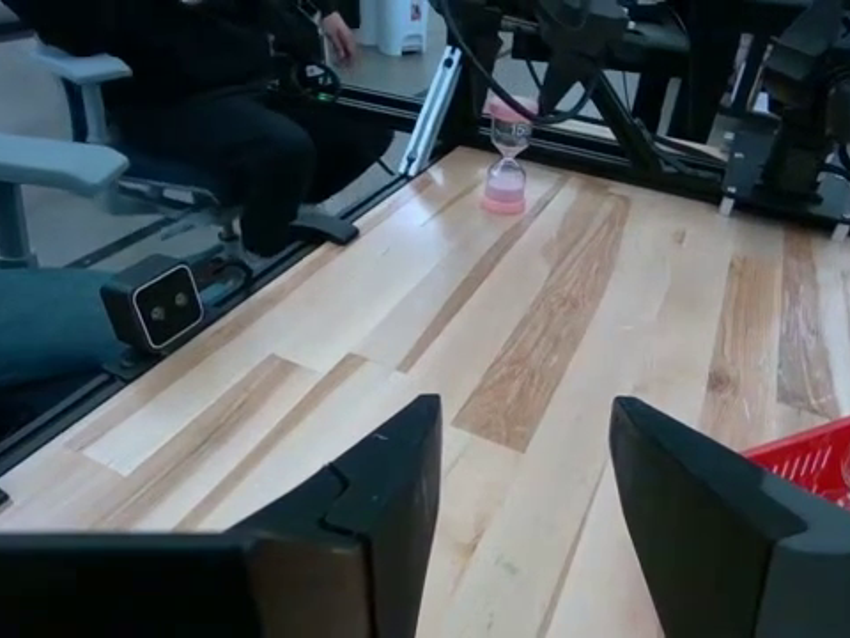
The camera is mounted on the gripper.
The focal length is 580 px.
For the red basket seen at (801, 458), what's the left/right correction for the gripper? Say it as you would aloud.
Fourteen centimetres to the right
What is the remaining forward travel for the fingers to reach the red basket seen at (801, 458)? Say it as you would aloud.
Thirteen centimetres
